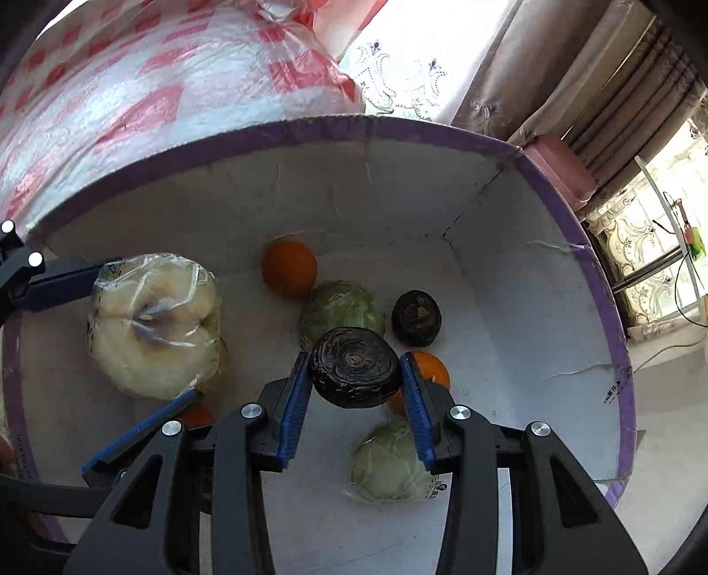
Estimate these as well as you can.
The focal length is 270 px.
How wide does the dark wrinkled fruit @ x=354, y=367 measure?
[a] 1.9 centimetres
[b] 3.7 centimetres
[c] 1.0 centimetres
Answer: [b]
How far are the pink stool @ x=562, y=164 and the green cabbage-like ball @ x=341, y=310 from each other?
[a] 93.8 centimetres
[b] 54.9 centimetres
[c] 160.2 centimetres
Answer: [a]
